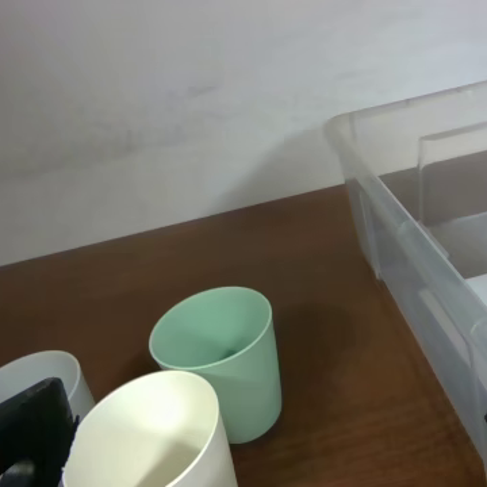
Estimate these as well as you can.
- Suppose you drive the end effector forward by 7 centimeters. Would you still come up short of the outer cup at [150, 441]?
= Yes.
- Q: Based on the wrist camera image, which vertical direction must the end effector shift to point directly at the outer cup at [150, 441]?
= down
- Left or right of the claw is the green cup at [213, 333]?
= left
